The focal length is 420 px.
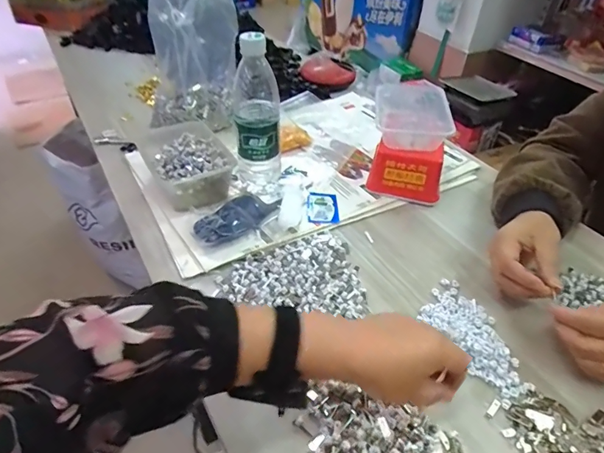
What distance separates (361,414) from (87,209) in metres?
0.98

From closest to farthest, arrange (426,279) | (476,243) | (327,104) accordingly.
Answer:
(426,279) < (476,243) < (327,104)

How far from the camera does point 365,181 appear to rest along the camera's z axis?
2.253 ft

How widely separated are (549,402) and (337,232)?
0.31 metres

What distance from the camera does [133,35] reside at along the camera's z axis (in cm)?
99.6

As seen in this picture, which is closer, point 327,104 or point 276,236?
point 276,236

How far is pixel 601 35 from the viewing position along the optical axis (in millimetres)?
1694

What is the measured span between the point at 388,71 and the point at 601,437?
183.4 centimetres

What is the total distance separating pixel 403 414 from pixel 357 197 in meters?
0.34

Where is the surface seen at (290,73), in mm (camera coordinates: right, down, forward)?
(-26, -355, 967)

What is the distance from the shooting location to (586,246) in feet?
1.98

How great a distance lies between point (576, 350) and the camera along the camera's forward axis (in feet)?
1.39

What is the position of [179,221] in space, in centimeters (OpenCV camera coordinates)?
(-17.4, -0.7, 59.0)

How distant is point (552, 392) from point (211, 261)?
422mm

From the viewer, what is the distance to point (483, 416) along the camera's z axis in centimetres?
40.7

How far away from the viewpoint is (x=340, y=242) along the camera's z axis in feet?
1.87

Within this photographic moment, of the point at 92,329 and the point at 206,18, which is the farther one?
the point at 206,18

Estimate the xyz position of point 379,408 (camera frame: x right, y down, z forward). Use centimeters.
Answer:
(7.4, 17.4, 39.8)

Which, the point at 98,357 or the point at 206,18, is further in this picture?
the point at 206,18

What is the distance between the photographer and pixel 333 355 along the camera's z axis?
30.3 centimetres

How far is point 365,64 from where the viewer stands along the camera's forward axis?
240.9 centimetres

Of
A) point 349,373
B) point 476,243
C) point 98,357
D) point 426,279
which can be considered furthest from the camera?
point 476,243

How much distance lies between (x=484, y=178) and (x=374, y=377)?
1.642ft
